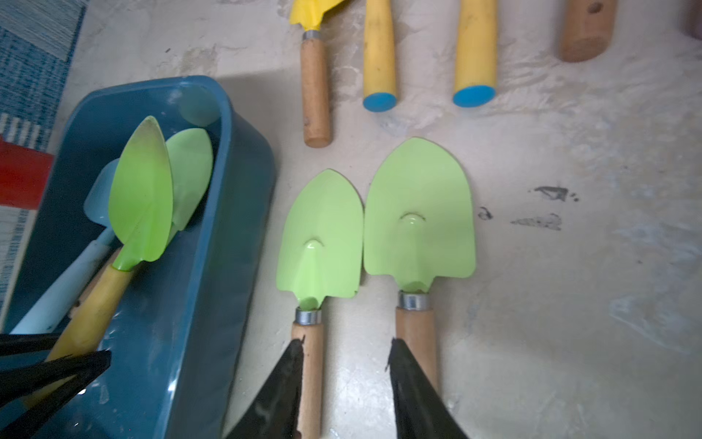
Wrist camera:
Q: What is the longest dimension of the pale green blade at pixel (420, 233)? A rough figure will do.
A: approximately 10 cm
Q: the pale green blade at pixel (420, 233), width
A rough figure will do.
A: approximately 7 cm
